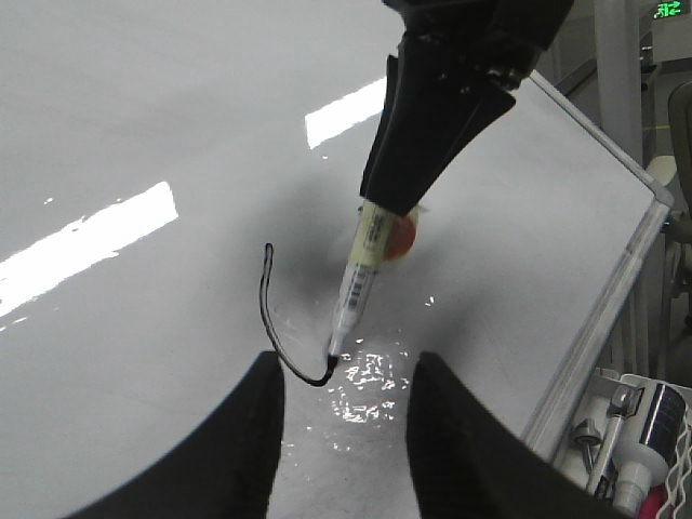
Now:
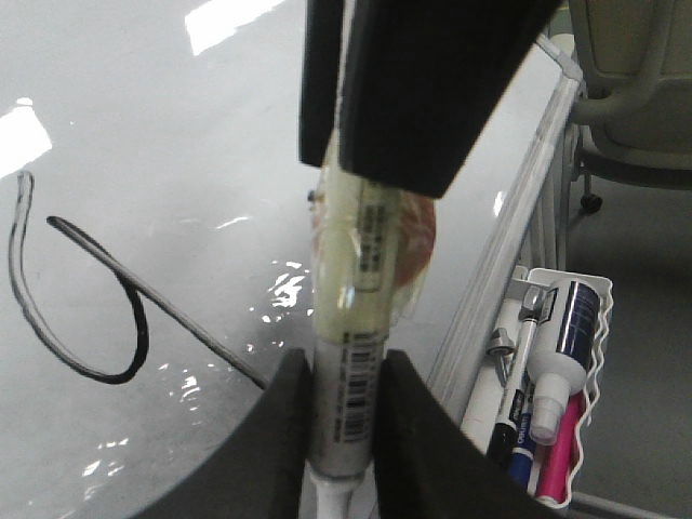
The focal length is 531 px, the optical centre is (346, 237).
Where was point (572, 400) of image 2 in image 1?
[654, 492]
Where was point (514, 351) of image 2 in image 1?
[601, 443]
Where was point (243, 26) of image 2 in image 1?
hidden
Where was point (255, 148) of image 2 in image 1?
hidden
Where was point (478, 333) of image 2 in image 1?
[566, 403]
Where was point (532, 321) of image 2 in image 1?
[619, 417]
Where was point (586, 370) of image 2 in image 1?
[669, 464]
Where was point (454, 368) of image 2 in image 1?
[546, 425]
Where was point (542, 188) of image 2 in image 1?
[629, 295]
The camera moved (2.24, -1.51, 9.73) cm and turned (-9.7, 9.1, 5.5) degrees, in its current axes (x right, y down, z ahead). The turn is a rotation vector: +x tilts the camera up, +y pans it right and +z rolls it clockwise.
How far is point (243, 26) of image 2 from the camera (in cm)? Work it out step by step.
Same point in image 1: hidden, so can't triangulate
Depth by eye ~ 29.0 cm
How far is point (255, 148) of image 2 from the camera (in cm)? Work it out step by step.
Same point in image 1: hidden, so can't triangulate
Depth by eye ~ 25.3 cm
